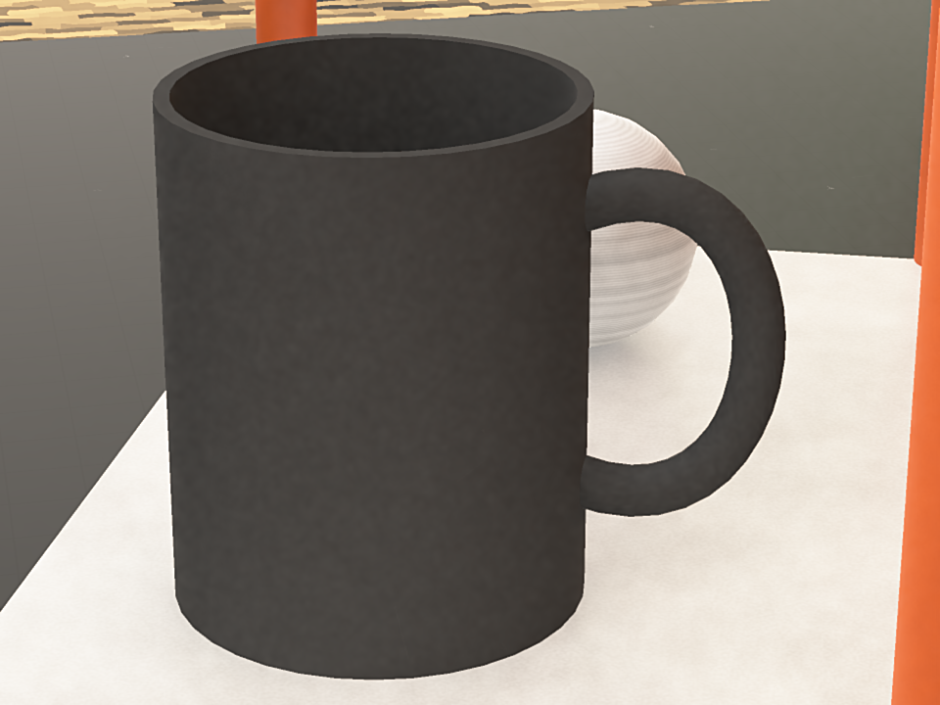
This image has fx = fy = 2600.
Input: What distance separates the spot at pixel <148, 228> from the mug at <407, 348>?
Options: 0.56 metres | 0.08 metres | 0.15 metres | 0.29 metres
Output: 0.29 metres
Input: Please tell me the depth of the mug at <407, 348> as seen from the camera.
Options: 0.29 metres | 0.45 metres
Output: 0.45 metres
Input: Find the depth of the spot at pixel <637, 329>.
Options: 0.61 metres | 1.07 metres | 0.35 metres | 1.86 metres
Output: 0.61 metres
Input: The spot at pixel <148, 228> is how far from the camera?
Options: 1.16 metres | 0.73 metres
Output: 0.73 metres
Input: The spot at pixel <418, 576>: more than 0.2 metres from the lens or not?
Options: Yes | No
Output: Yes
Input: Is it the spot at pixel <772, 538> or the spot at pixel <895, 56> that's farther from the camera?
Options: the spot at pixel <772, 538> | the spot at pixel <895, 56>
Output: the spot at pixel <895, 56>
